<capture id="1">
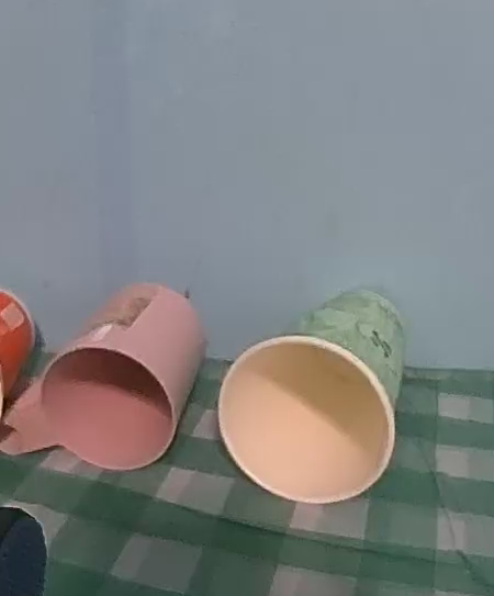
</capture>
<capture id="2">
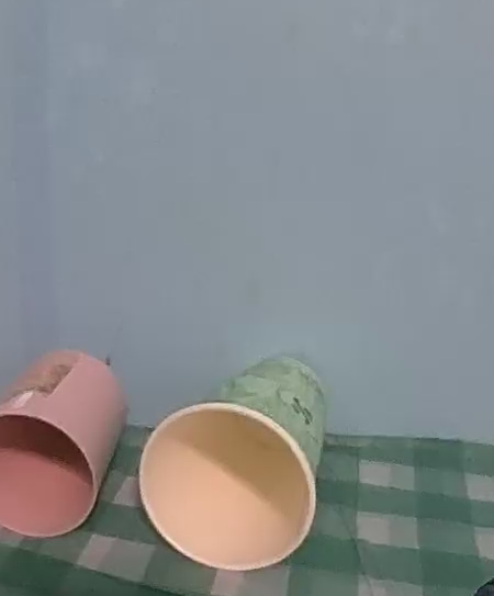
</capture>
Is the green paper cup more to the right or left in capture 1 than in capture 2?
right
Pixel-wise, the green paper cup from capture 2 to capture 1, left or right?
right
